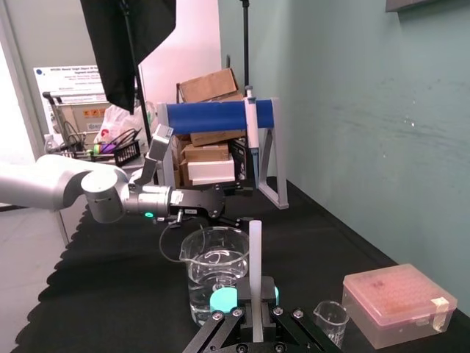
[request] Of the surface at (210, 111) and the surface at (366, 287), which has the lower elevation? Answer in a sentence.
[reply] Of the surface at (210, 111) and the surface at (366, 287), the surface at (366, 287) is lower.
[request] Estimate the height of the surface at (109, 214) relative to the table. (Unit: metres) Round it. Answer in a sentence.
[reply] Relative to the table, the height of the surface at (109, 214) is 0.11 m.
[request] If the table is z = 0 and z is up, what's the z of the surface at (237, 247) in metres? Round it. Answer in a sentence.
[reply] The surface at (237, 247) is 0.09 m above the table.
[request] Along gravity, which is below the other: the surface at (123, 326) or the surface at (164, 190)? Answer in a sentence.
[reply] Of the surface at (123, 326) and the surface at (164, 190), the surface at (123, 326) is lower.
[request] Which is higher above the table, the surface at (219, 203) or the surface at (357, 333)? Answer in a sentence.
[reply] The one that's higher is the surface at (219, 203).
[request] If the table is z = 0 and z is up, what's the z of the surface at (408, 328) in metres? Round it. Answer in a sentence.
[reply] Measured up from the table, the surface at (408, 328) is at 0.03 m.
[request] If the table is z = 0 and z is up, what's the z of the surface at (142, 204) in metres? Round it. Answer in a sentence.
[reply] Measured up from the table, the surface at (142, 204) is at 0.13 m.
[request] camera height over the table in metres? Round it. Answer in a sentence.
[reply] The lens's height over the table is 0.33 m.
